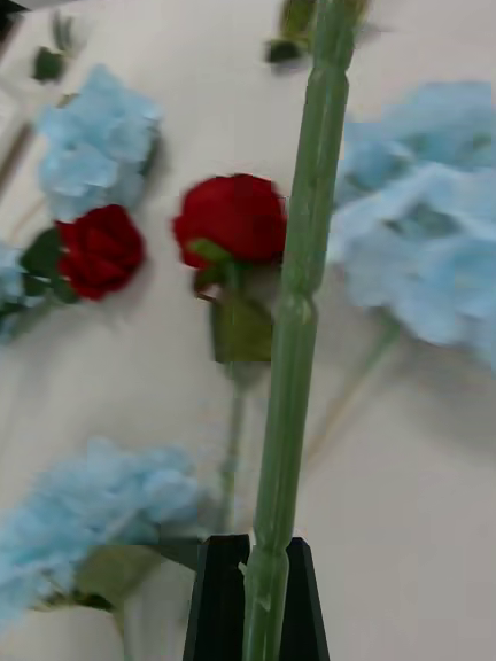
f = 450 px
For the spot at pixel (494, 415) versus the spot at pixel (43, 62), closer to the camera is the spot at pixel (494, 415).
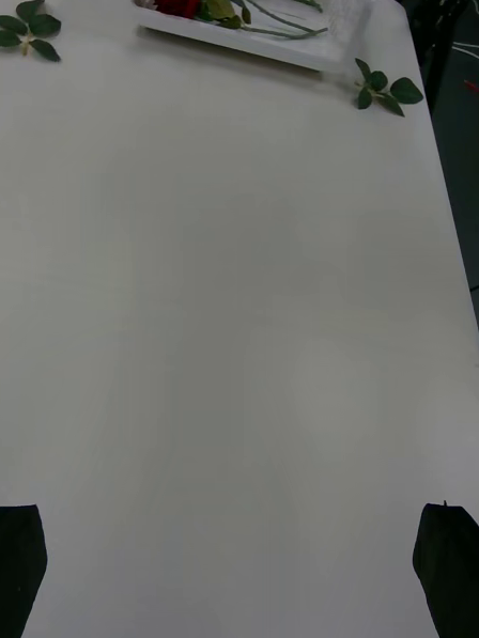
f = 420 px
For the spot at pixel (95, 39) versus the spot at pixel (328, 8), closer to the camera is the spot at pixel (95, 39).
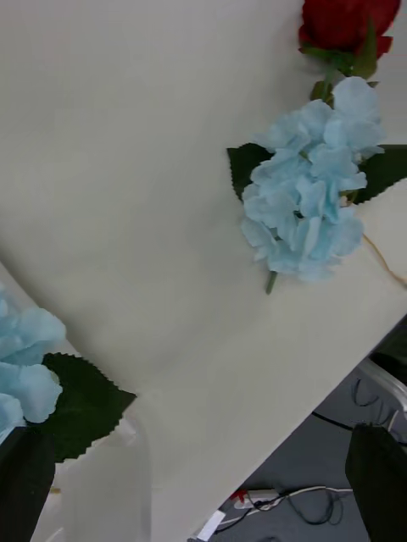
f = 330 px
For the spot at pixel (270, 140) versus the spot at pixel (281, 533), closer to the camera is the spot at pixel (270, 140).
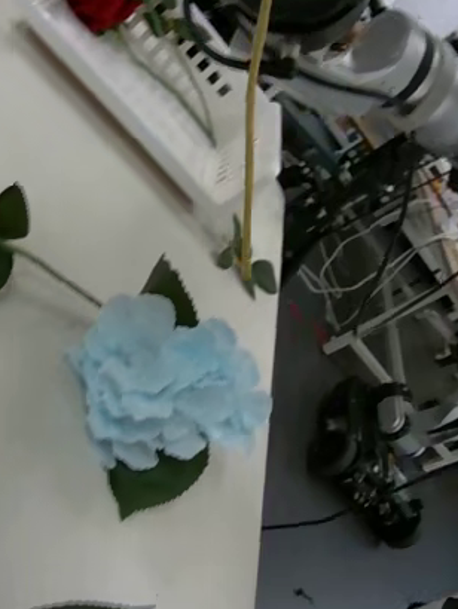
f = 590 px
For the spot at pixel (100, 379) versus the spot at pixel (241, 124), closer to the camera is the spot at pixel (100, 379).
